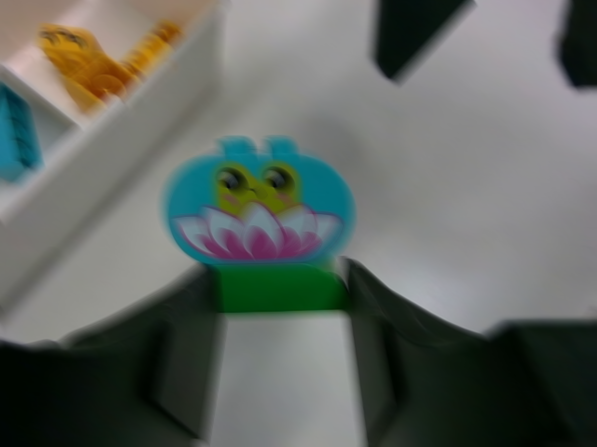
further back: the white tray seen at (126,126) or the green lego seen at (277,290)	The white tray
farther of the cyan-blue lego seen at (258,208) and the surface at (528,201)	The surface at (528,201)
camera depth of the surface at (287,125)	309 millimeters
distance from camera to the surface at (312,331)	284 millimeters
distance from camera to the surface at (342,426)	276 millimeters
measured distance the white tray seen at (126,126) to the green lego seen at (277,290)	159 millimeters
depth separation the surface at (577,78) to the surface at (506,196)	254 millimeters
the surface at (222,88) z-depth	306 millimeters
